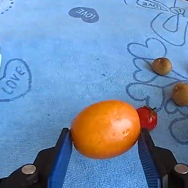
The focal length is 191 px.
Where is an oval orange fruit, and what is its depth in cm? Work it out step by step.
Pixel: (105, 127)
Opposite edges: (73, 140), (139, 118)
Size in pixels = √((139 − 73)² + (140 − 118)²) = 70 px
Actual size ≈ 4.2 cm
Distance = focal length × actual size ÷ size in pixels = 191 × 4.2 ÷ 70 = 11.5 cm
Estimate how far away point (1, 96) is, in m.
0.208
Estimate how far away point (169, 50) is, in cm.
31.8
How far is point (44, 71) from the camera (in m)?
0.250
